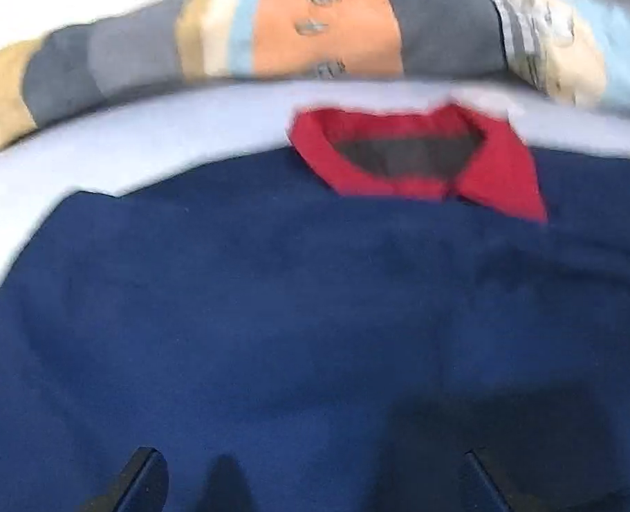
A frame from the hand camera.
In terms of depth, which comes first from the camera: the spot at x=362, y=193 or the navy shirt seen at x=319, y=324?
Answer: It's the navy shirt seen at x=319, y=324.
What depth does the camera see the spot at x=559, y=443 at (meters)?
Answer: 0.126m, roughly.
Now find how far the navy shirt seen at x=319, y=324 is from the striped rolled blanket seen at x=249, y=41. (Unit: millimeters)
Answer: About 401mm.
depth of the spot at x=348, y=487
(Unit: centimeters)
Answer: Roughly 12.0cm from the viewpoint.
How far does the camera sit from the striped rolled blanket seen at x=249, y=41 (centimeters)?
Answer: It's about 44.3cm away.
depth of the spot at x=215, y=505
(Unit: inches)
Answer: 4.5in from the camera.
